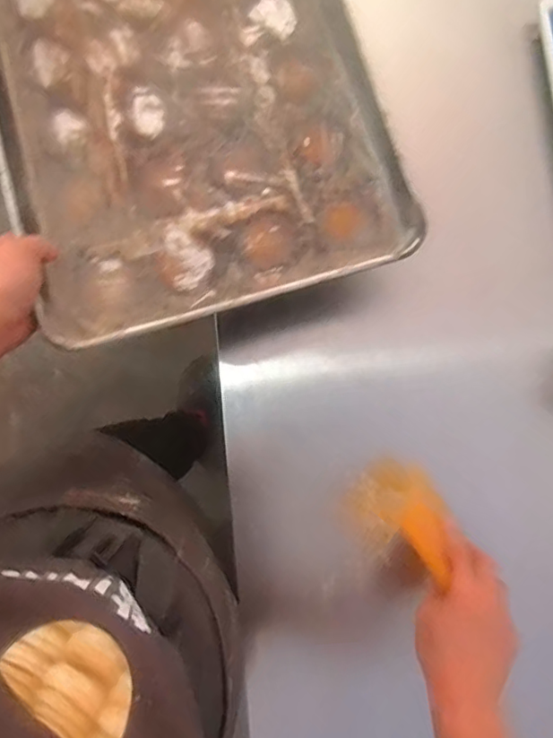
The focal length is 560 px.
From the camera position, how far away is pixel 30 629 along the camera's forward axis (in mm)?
344

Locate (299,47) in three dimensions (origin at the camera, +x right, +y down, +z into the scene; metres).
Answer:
(0.027, -0.386, 0.642)

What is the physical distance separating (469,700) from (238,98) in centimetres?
64.8

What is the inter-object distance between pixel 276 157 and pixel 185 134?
0.351 ft

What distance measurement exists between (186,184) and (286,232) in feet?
0.407

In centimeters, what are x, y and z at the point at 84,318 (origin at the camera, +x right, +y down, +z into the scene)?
(-20.4, -5.5, 58.8)

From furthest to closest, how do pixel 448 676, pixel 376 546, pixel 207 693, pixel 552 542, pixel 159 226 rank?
pixel 552 542
pixel 376 546
pixel 159 226
pixel 448 676
pixel 207 693

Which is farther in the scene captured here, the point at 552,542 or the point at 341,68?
the point at 552,542

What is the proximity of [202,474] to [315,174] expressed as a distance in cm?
83.3

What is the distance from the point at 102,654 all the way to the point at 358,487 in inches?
16.99

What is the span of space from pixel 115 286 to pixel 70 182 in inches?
5.19

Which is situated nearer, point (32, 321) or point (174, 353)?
point (32, 321)

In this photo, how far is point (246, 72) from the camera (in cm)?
63.2

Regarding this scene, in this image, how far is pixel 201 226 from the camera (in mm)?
605

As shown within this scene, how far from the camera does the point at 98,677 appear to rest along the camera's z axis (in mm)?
344

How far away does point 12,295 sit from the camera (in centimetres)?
52.0

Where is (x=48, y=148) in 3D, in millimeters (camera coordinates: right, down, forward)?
(-256, -248, 607)

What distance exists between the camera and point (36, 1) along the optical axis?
64.1 centimetres

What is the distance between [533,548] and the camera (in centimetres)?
81.8

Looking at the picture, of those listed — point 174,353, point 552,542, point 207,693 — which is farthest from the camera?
point 174,353

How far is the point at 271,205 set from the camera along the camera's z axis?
2.014 feet

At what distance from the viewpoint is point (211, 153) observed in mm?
617

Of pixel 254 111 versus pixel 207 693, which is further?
pixel 254 111
